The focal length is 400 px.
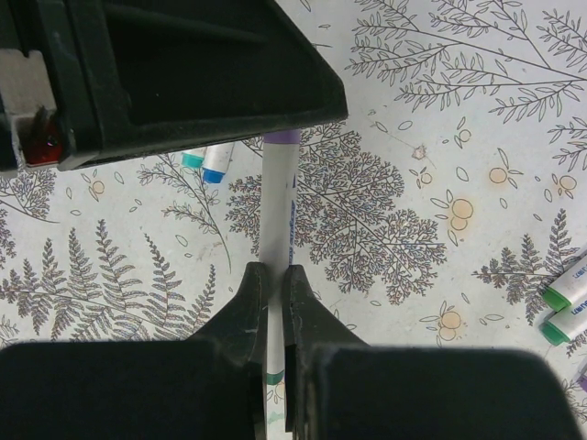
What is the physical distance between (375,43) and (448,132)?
5.9 cm

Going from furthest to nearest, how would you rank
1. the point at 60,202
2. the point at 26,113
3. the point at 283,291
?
the point at 60,202 → the point at 283,291 → the point at 26,113

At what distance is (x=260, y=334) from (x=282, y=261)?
0.059m

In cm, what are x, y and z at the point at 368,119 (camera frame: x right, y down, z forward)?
(3.9, -5.3, 21.0)

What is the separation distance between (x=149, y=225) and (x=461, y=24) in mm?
197

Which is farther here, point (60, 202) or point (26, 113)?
point (60, 202)

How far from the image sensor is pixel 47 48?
6.3 centimetres

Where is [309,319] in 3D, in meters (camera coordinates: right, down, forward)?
(0.004, 0.023, 0.091)

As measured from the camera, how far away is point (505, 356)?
3.4 centimetres

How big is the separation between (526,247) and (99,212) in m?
0.236

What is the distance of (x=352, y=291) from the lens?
21.8cm

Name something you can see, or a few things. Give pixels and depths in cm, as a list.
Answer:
- white pen (280, 197): 13.6 cm
- bench (457, 119): 20.5 cm

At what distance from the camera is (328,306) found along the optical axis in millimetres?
220

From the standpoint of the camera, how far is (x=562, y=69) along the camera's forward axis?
7.82 inches

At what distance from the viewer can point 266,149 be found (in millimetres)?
136

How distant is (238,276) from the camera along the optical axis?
0.224 metres

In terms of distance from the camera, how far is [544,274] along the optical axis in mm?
208

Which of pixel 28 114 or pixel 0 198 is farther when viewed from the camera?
pixel 0 198
